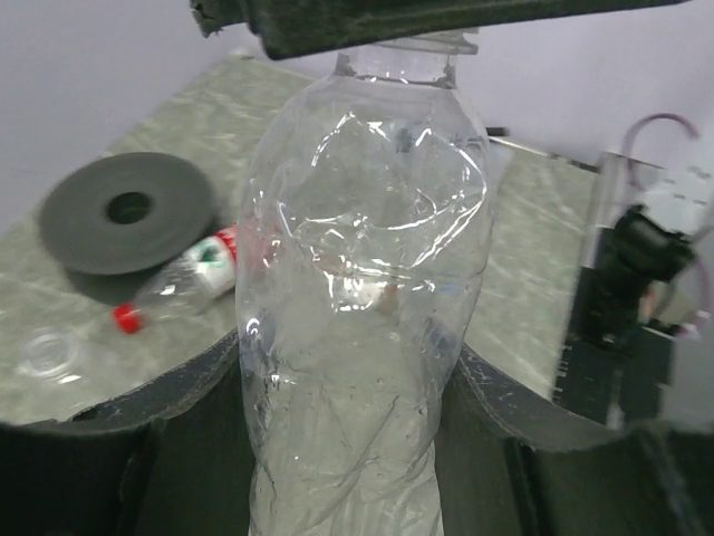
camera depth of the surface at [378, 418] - 103 millimetres
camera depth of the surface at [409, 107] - 100 millimetres
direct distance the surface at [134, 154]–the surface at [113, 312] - 223 millimetres
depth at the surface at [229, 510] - 93 millimetres
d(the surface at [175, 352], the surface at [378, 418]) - 486 millimetres
